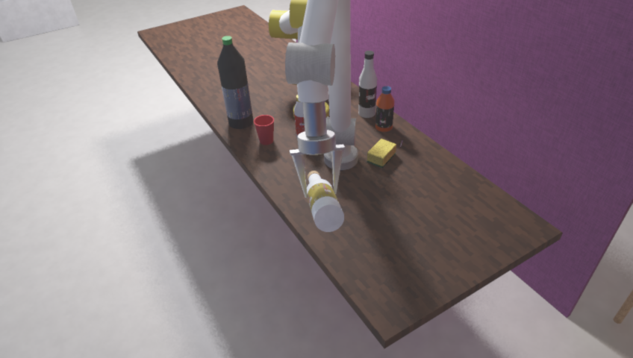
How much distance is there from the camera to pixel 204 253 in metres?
2.034

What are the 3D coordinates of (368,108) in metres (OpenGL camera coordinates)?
(0.179, 0.244, -1.623)

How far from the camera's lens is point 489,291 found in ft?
6.025

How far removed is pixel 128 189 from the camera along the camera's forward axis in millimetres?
2374

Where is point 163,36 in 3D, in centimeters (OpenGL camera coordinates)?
(-72.8, 68.2, -224.0)

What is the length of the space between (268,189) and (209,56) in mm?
945

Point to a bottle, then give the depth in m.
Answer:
(384, 110), 1.527 m

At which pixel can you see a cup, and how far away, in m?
(265, 129), 1.498 m

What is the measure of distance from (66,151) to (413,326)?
2.335 m

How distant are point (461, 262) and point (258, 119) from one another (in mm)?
777

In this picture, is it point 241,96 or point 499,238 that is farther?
point 241,96

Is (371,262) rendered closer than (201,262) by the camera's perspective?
Yes

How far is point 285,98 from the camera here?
5.792ft

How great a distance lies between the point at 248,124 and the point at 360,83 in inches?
16.17

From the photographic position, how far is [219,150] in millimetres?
2598

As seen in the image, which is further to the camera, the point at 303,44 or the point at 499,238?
the point at 499,238

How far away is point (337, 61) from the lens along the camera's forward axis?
1.174 m

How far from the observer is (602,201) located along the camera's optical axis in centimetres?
142.9

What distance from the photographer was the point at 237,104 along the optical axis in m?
1.562
